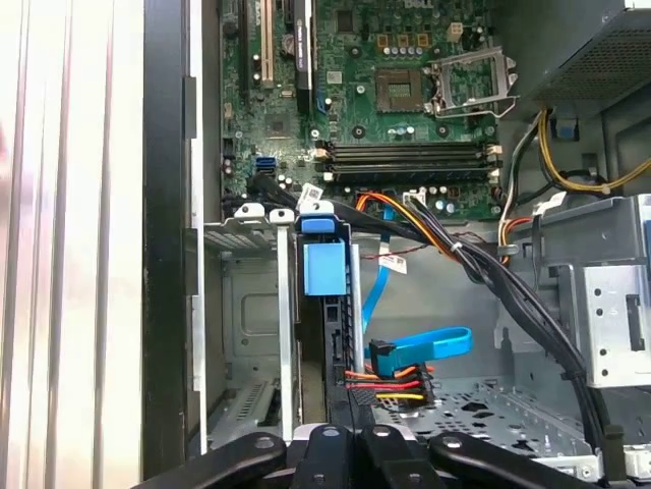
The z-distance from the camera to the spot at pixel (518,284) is 272mm.
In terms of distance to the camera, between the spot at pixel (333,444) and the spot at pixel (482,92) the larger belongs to the spot at pixel (482,92).
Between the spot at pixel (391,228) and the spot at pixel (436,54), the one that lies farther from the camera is the spot at pixel (436,54).
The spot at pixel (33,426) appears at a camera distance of 342mm.
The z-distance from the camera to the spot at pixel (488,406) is 306mm.
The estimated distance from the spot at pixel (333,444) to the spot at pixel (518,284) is 209mm.
